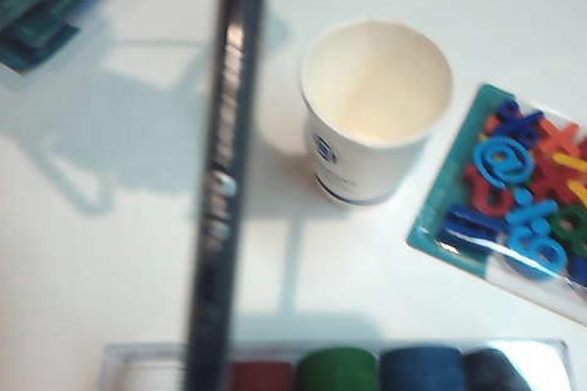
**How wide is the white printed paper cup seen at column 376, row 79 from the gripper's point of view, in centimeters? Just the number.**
6.6

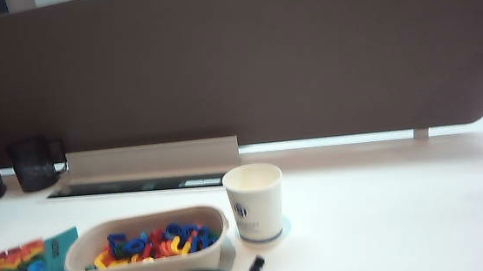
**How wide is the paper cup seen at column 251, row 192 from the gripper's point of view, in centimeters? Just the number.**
6.0

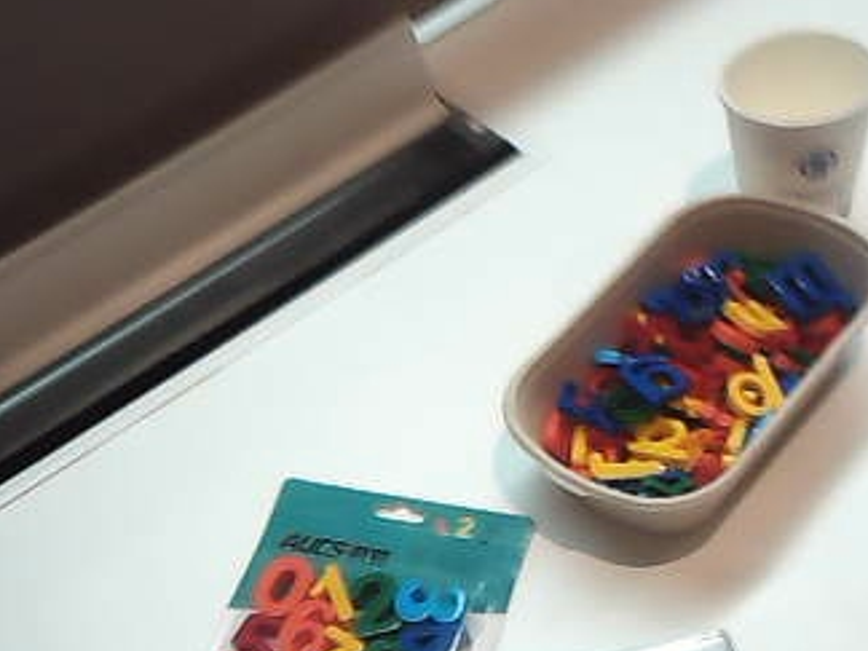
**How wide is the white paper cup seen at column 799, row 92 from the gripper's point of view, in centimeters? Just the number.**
6.7

